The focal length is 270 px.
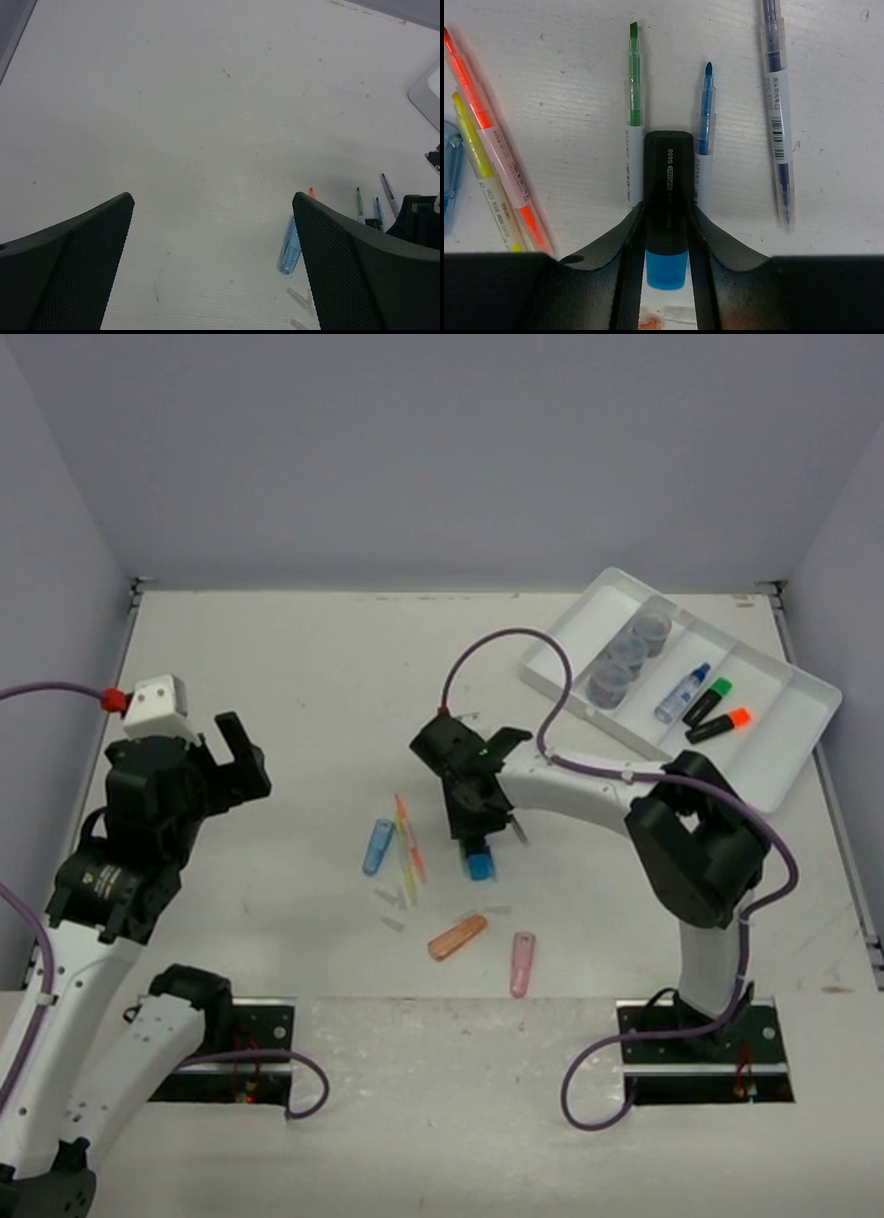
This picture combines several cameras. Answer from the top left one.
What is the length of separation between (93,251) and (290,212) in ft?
1.10

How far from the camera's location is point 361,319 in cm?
8.3

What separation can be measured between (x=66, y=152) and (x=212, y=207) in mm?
212

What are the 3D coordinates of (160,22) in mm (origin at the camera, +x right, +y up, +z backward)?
(-105, 237, -438)

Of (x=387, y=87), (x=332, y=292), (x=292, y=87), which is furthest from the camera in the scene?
(x=387, y=87)

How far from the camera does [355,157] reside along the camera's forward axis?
449mm

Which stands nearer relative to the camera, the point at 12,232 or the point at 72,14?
the point at 12,232

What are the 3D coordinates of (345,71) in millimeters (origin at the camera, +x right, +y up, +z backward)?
(223, 176, -491)

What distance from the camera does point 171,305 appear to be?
33.7 centimetres

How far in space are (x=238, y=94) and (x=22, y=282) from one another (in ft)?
1.31

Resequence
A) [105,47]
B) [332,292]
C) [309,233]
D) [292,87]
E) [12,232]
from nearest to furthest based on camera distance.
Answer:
1. [332,292]
2. [309,233]
3. [12,232]
4. [105,47]
5. [292,87]

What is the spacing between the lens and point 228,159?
0.40 meters

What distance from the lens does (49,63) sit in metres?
0.39

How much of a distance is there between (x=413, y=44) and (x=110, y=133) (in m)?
0.61

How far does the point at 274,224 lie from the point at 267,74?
0.812 feet

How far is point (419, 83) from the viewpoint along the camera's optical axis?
1.592 feet

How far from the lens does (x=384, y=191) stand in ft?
1.45

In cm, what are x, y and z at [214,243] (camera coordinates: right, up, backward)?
(-1.3, -10.4, -36.7)

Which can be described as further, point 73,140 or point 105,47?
point 105,47

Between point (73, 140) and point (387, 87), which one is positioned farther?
point (387, 87)

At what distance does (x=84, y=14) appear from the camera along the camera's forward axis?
415 millimetres

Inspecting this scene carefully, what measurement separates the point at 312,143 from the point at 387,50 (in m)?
0.28

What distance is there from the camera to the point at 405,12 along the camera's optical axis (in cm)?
55.9
